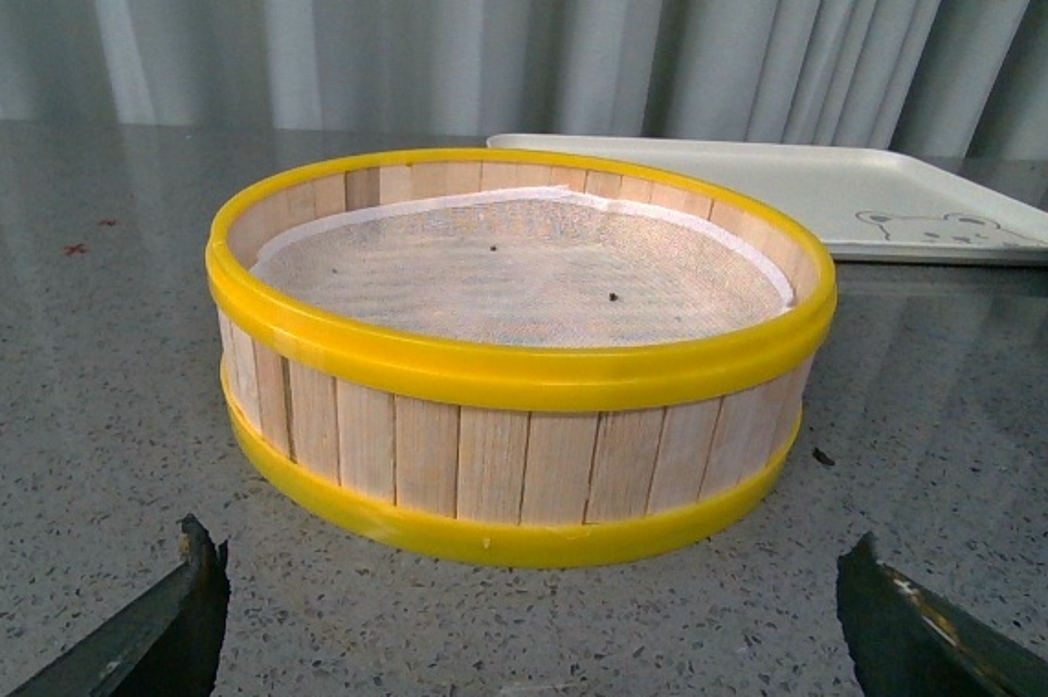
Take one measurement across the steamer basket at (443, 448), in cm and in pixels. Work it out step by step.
Actual size ≈ 17.8 cm
Edge pixels: (223, 335), (805, 380)
Apparent size = √((805 - 223)² + (380 - 335)²) = 584 px
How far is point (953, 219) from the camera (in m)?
0.541
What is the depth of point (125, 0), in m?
0.638
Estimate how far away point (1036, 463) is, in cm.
26.7
